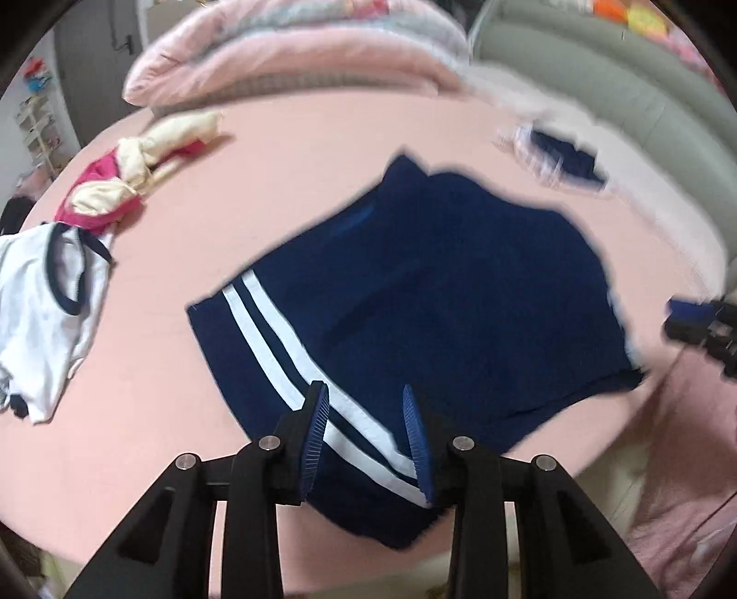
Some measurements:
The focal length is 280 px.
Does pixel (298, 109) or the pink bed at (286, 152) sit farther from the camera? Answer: Pixel (298, 109).
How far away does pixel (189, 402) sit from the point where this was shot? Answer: Roughly 16.7 cm.
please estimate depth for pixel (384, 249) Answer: Roughly 23.8 cm.
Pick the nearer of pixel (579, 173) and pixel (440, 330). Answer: Pixel (440, 330).
